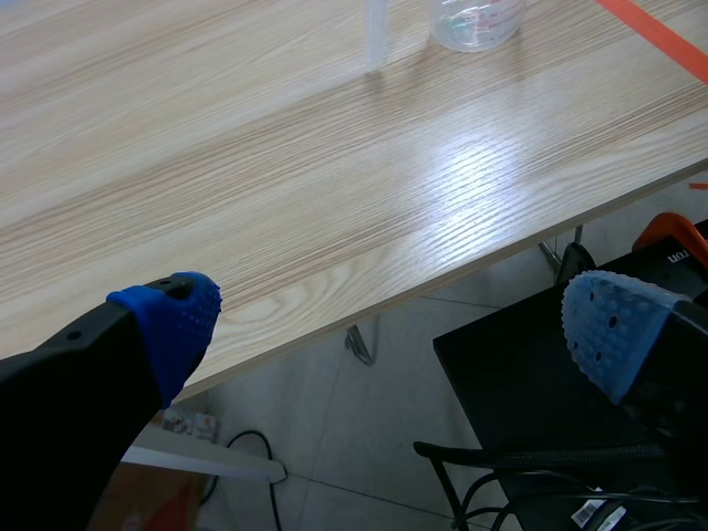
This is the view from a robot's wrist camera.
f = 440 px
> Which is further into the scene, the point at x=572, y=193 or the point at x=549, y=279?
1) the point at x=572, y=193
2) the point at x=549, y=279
2
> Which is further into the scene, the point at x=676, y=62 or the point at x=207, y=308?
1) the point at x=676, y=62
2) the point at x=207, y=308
1
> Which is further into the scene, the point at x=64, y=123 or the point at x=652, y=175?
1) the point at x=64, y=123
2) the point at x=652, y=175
1
